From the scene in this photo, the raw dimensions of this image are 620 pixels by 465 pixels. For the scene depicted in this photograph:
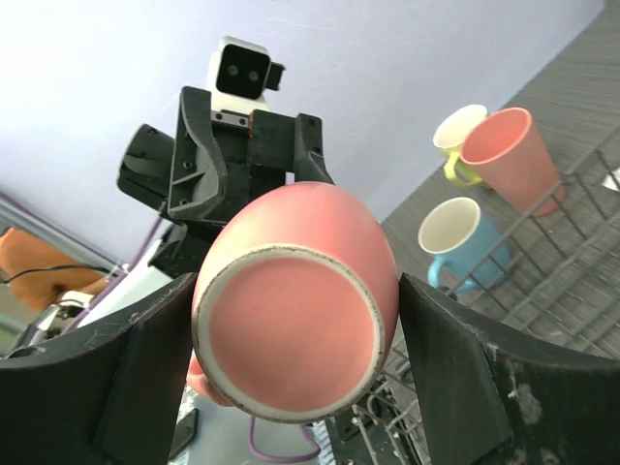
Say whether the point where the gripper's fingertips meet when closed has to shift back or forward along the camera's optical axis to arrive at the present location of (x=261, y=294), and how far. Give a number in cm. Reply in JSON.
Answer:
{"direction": "back", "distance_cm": 4.2}

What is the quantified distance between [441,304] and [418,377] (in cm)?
2.7

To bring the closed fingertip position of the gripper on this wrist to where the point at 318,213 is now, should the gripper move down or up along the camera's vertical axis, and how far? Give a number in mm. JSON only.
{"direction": "up", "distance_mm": 25}

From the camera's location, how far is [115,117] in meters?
0.661

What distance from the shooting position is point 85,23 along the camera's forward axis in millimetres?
591

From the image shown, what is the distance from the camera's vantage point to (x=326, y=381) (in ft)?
0.371

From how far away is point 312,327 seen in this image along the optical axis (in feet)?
0.357

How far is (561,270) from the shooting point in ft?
1.387

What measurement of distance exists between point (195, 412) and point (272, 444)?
0.308 metres

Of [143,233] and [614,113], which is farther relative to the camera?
[143,233]

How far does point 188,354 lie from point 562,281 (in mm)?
438

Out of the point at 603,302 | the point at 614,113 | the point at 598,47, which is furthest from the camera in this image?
the point at 598,47

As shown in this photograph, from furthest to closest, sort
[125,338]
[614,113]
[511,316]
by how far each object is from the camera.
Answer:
[614,113]
[511,316]
[125,338]

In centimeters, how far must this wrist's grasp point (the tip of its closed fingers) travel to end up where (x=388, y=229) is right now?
60.2

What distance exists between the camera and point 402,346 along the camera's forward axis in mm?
532

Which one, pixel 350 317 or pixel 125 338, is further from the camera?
pixel 350 317

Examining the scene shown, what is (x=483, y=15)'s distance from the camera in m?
0.672

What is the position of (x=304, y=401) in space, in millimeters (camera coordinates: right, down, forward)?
(0, 50, 115)

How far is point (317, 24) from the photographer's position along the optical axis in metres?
0.642

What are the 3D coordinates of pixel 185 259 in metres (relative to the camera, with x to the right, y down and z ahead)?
(-0.126, 0.023, 0.402)

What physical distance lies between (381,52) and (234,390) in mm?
693

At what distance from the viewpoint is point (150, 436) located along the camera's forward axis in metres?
0.099

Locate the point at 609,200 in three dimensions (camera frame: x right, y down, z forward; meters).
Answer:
(0.352, -0.043, 0.435)

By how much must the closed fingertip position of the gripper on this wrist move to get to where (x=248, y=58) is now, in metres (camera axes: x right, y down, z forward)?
(-0.045, -0.168, 0.169)

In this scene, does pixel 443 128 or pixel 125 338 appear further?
pixel 443 128

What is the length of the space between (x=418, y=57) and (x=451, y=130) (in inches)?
8.15

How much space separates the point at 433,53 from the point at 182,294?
28.44 inches
